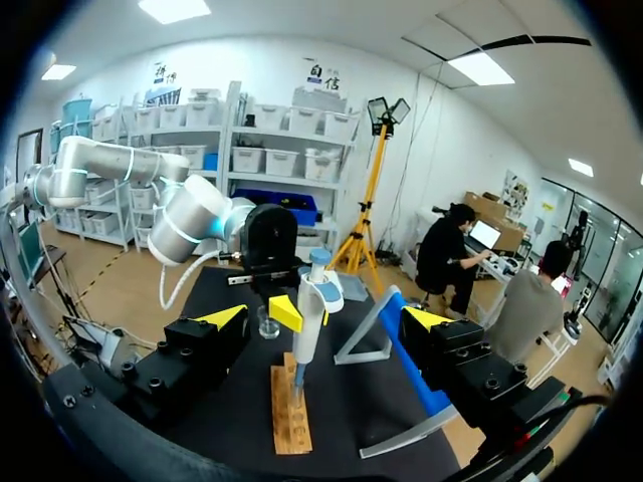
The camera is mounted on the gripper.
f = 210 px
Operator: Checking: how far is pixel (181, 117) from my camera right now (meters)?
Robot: 1.4 meters
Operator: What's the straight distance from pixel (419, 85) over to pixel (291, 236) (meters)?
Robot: 2.9 meters
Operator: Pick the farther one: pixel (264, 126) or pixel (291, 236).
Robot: pixel (264, 126)
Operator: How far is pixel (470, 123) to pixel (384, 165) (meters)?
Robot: 1.7 meters
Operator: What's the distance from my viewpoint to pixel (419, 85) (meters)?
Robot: 2.0 meters
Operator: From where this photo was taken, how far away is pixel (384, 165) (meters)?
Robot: 2.4 meters
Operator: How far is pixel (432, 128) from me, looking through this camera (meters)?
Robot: 2.3 meters
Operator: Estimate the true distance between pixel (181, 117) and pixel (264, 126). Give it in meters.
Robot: 0.9 meters
